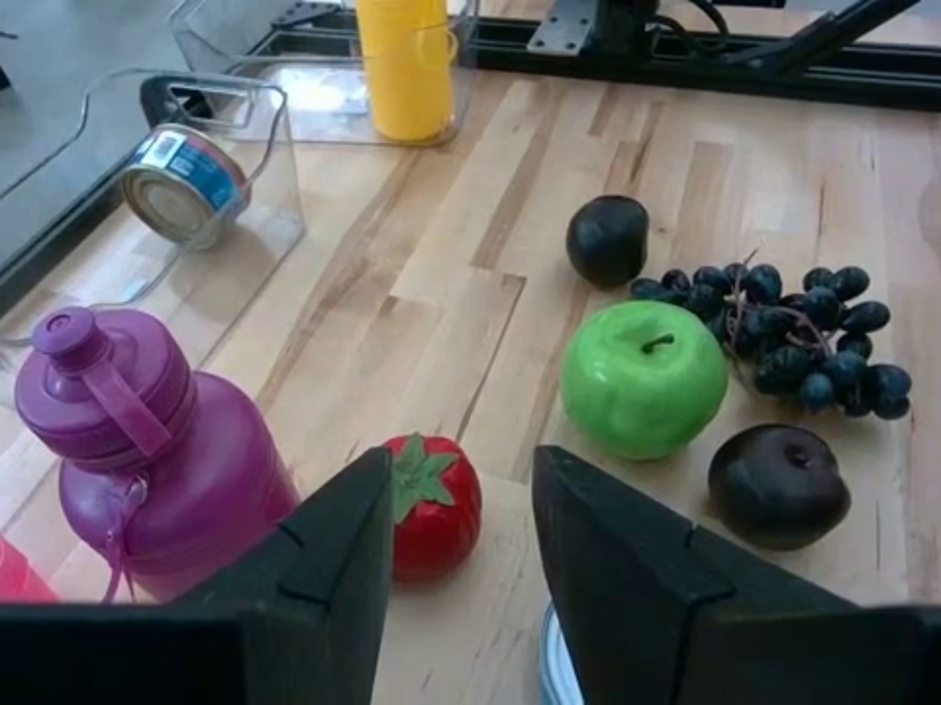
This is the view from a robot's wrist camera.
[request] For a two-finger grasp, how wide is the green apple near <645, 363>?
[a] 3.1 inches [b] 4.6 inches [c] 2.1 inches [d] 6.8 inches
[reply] [a]
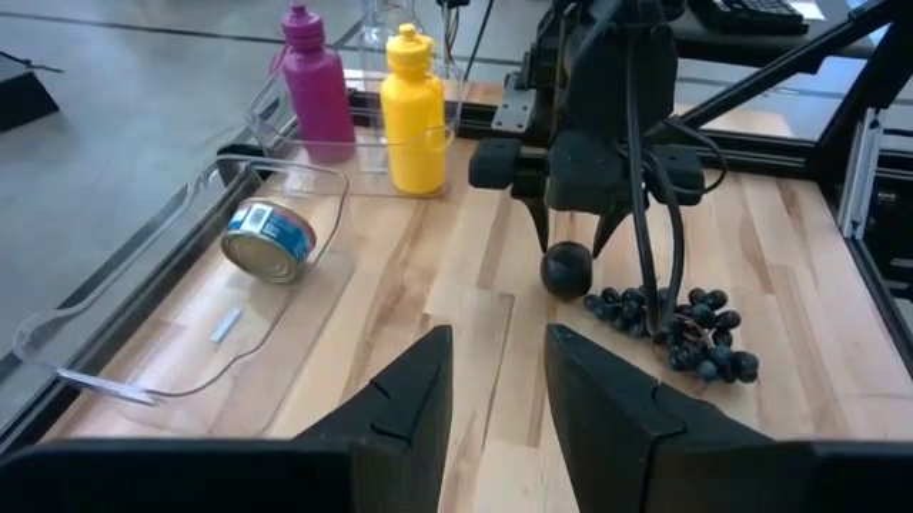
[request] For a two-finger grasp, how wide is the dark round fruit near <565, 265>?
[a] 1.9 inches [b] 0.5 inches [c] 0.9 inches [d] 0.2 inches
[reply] [a]
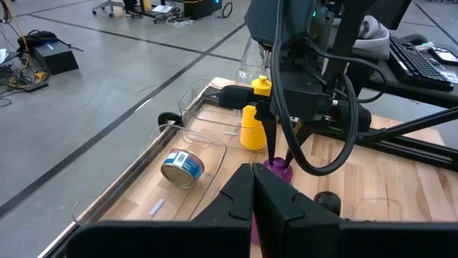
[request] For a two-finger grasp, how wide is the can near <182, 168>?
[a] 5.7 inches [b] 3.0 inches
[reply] [b]
